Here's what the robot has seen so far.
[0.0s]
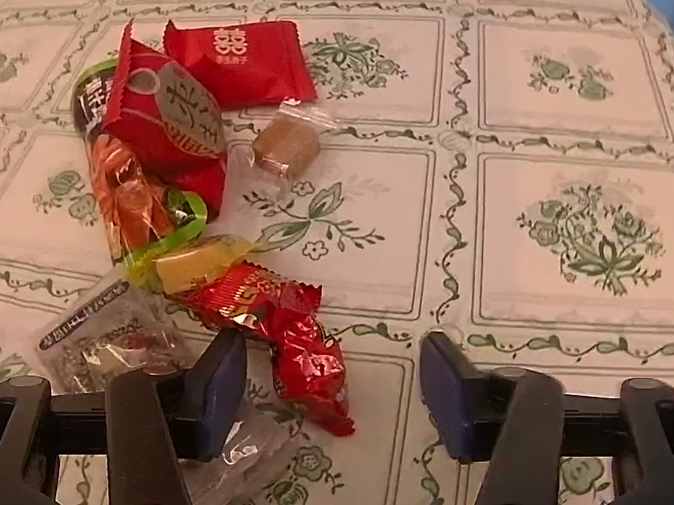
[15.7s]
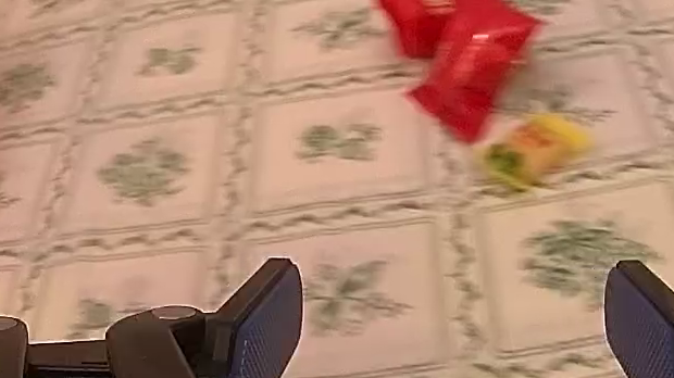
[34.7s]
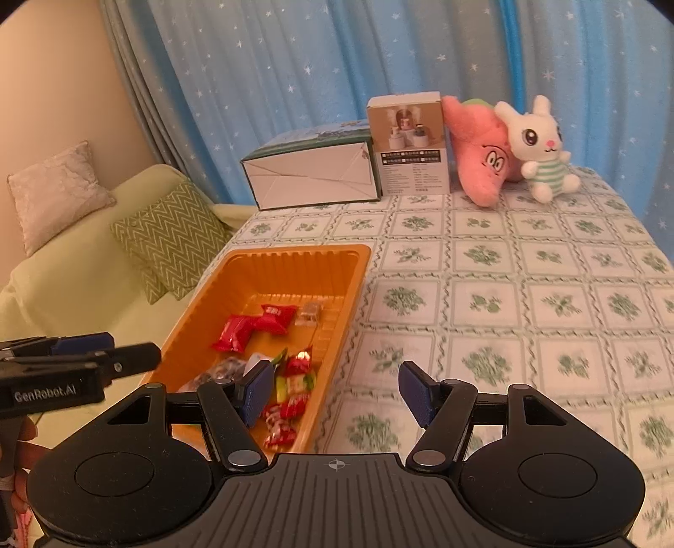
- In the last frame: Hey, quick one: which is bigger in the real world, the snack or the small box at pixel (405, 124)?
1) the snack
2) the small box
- 2
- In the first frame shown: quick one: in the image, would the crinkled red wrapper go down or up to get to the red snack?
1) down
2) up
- 2
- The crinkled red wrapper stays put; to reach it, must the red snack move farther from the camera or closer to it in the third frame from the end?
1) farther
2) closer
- 2
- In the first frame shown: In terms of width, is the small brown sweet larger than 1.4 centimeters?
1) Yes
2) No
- 1
